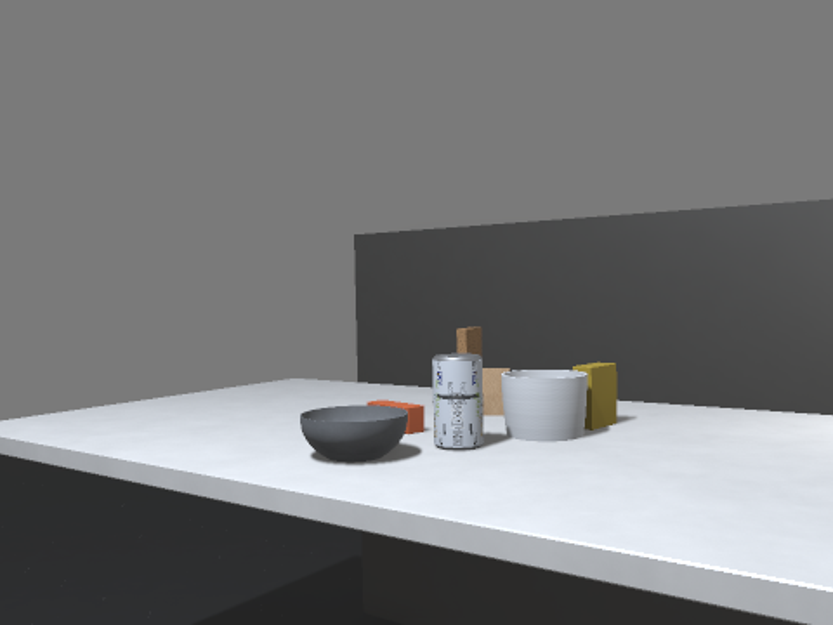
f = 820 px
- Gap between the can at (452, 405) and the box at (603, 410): 7 inches
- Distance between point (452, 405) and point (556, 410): 6 inches
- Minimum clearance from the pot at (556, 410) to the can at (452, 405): 2 inches
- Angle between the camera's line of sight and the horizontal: 2°
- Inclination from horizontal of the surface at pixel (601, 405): 90°
